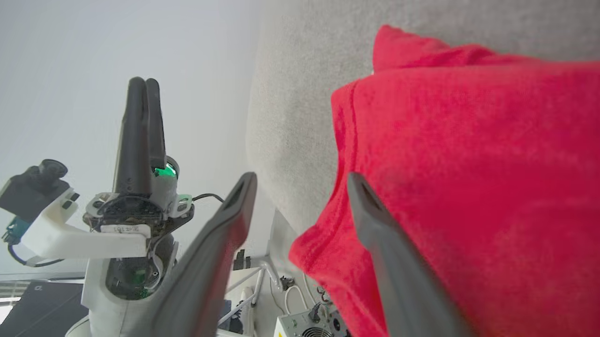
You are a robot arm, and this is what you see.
Q: 15 cm: is the red cloth seen at (468, 164) farther than that from the camera?
A: Nope.
Q: If I'm looking through this camera, how far away is pixel (139, 99)? (Unit: cm)
A: Around 18.0 cm.
Q: Distance, pixel (139, 99) to the red cloth seen at (468, 164)? (Unit: cm)
A: Around 22.5 cm.
Q: is pixel (293, 126) closer than 60 cm to the camera
A: Yep.
Q: What's the range from the camera to pixel (451, 48)? (Unit: cm)
A: Around 11.5 cm.
